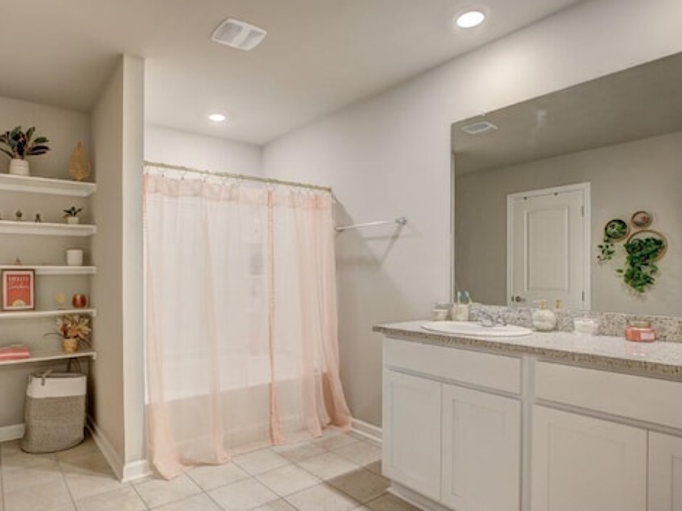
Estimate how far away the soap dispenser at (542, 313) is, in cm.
221.5
